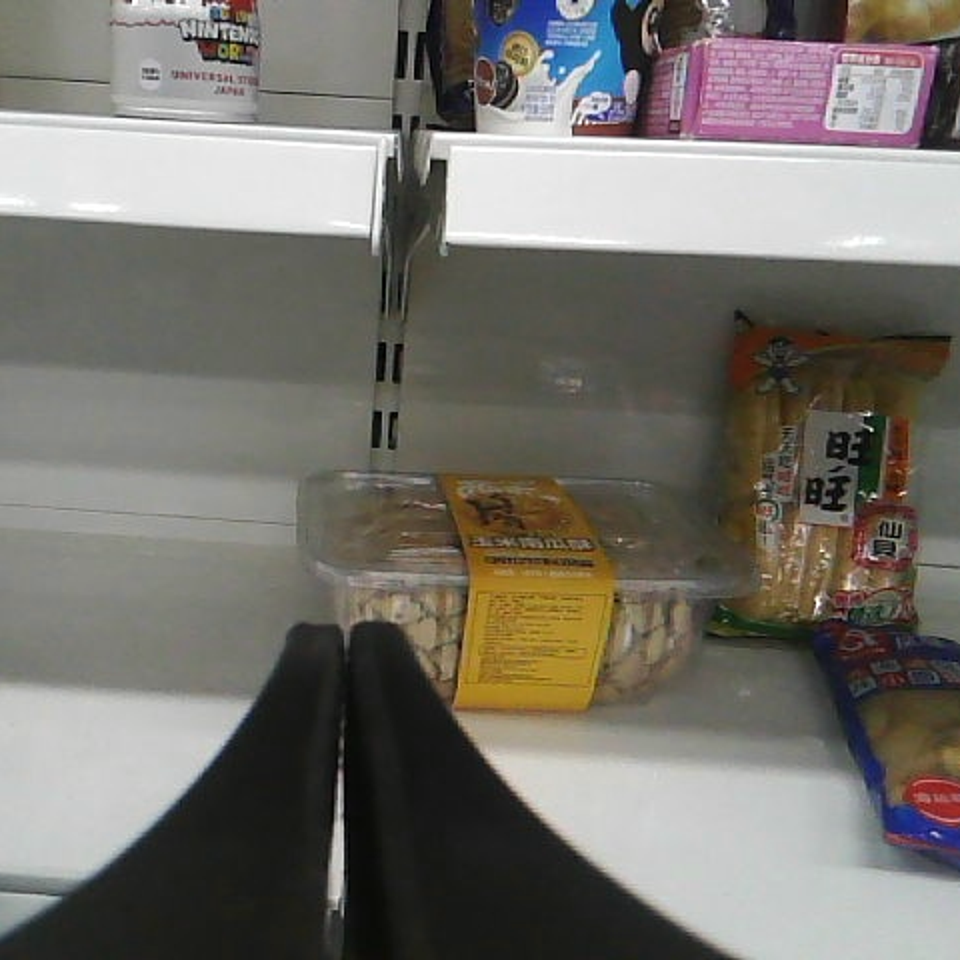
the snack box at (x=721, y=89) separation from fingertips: 12.4 inches
